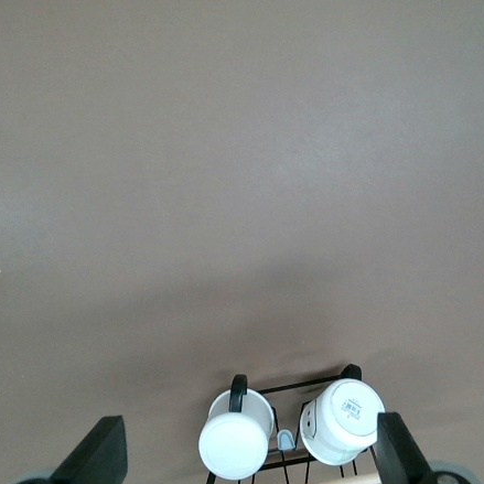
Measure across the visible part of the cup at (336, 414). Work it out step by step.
Real span ≈ 8.0 cm
Edge pixels: (320, 396), (365, 448)
Span in the image = √((365 − 320)² + (448 − 396)²) = 69 px
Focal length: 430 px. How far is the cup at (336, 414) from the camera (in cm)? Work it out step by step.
Depth = focal length × real span ÷ span in the image = 430 × 8.0 ÷ 69 = 49.9 cm
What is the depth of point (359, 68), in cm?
59.6
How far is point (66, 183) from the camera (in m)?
0.628
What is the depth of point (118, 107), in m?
0.610
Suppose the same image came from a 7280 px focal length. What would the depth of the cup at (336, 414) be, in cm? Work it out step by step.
Depth = focal length × real span ÷ span in the image = 7280 × 8.0 ÷ 69 = 844.1 cm
